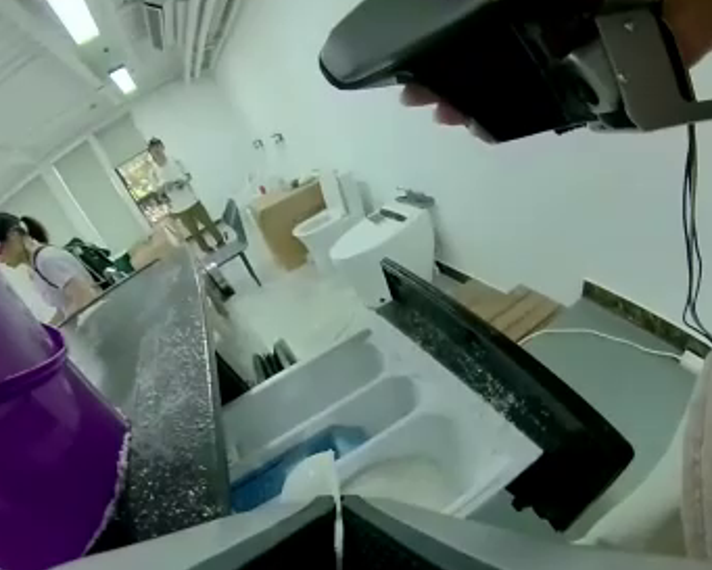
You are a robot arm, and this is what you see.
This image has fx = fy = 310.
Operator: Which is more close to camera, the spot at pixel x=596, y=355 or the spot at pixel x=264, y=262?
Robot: spot at pixel x=596, y=355
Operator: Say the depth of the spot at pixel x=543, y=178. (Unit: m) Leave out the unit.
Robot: 1.24
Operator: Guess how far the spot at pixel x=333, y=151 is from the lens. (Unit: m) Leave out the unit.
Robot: 2.78
